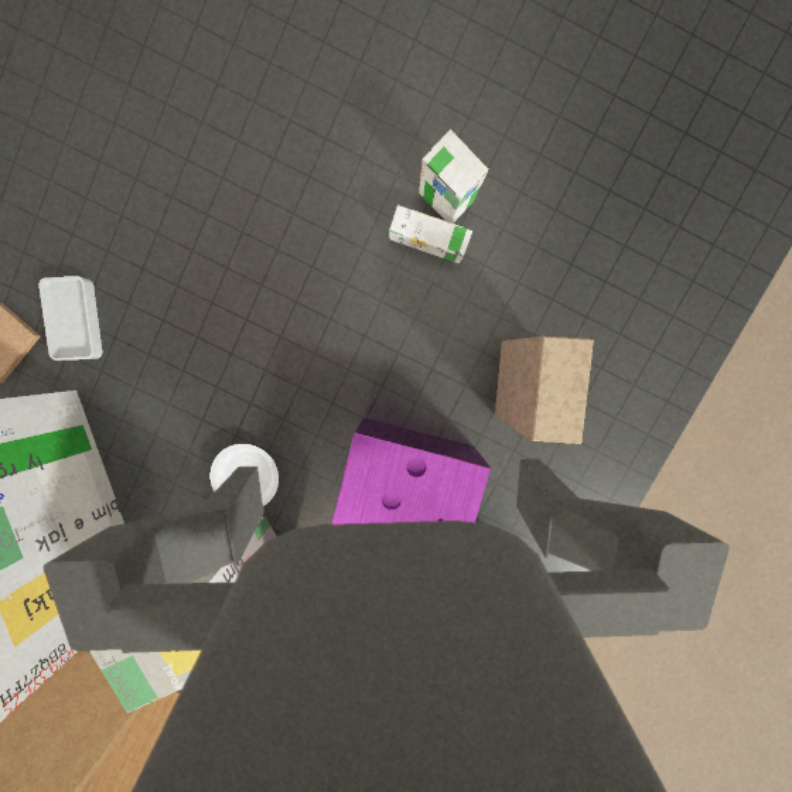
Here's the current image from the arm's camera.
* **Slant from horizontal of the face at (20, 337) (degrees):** 1
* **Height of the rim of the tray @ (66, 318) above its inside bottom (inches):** 0.3
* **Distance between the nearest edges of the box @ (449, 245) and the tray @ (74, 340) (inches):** 9.4
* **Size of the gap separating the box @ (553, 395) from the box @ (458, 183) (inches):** 3.8
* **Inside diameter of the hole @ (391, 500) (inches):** 0.5
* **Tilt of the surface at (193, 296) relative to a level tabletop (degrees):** 0
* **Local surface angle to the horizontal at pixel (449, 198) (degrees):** 90
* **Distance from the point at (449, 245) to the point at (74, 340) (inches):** 12.1
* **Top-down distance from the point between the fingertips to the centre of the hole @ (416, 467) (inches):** 1.4
